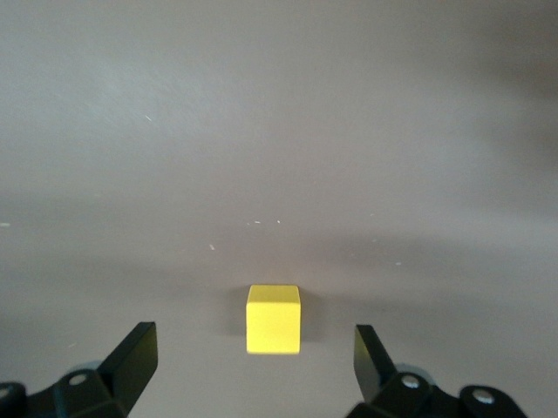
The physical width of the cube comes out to 5.1 cm.
